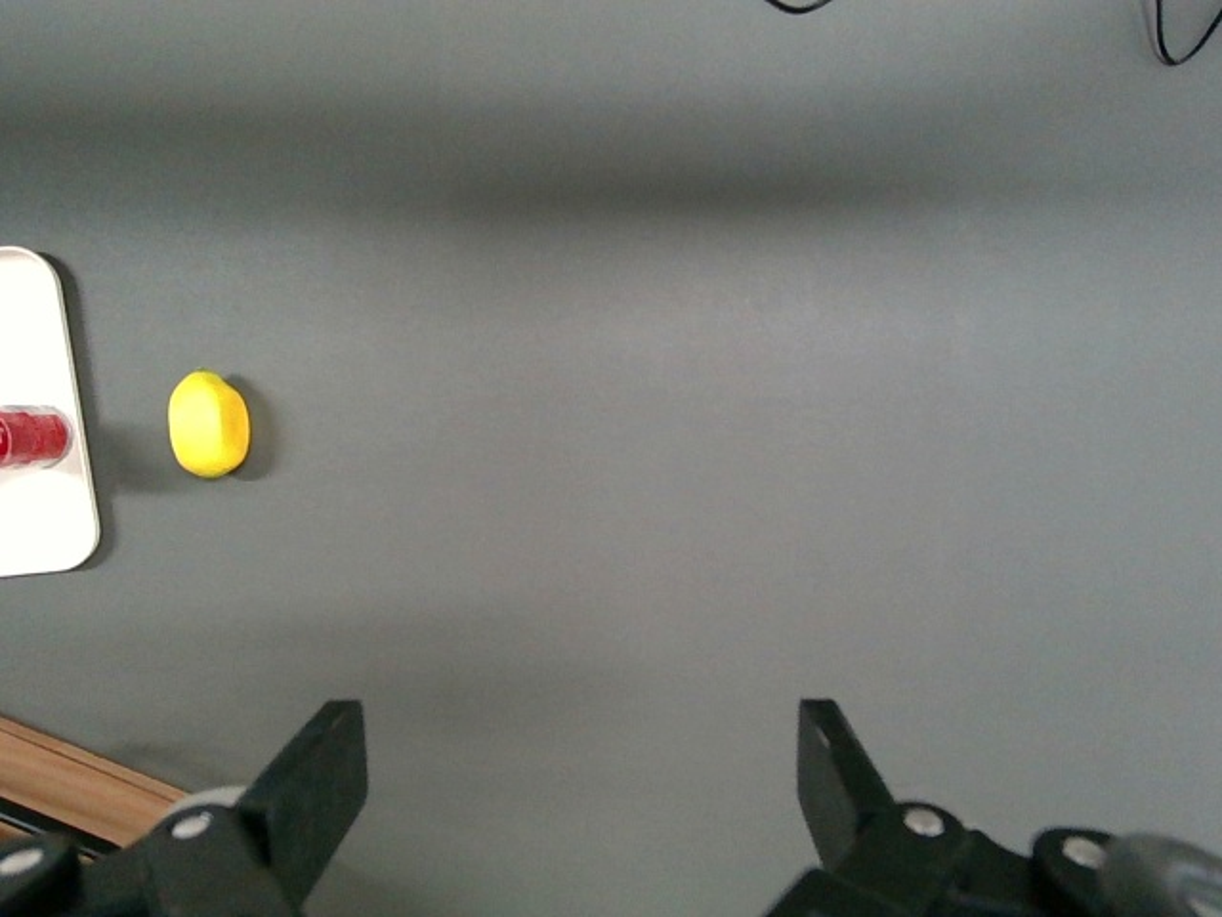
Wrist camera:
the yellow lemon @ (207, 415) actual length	3.0 inches
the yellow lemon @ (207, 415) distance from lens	21.2 inches
